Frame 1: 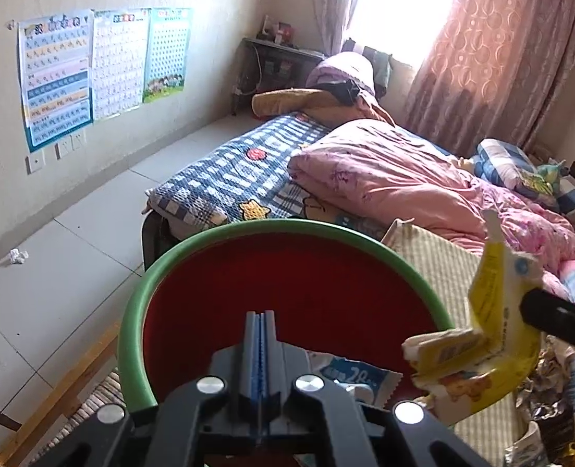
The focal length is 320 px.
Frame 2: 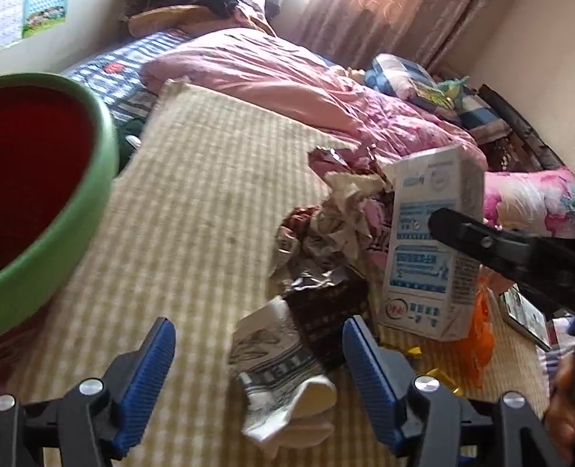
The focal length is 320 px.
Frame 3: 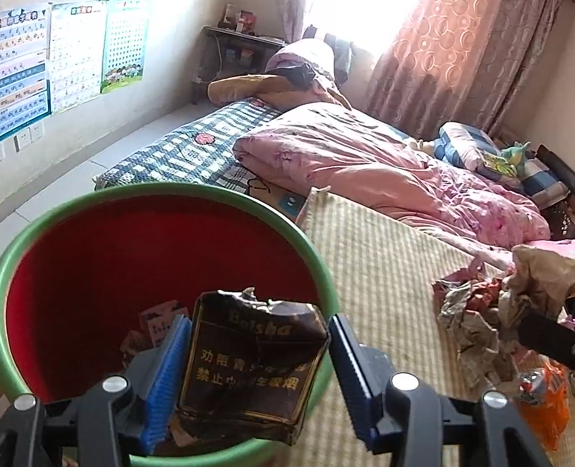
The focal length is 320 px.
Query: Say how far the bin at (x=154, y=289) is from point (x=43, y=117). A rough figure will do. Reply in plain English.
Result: 146 cm or so.
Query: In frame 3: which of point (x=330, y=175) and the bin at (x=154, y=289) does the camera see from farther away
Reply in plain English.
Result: Point (x=330, y=175) lies farther out.
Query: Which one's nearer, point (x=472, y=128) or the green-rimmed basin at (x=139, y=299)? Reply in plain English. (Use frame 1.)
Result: The green-rimmed basin at (x=139, y=299) sits closer.
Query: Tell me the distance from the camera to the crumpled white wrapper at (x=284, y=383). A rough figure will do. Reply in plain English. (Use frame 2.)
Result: Roughly 16 cm from the viewpoint.
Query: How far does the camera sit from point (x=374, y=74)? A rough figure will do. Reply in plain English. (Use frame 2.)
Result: Around 181 cm.
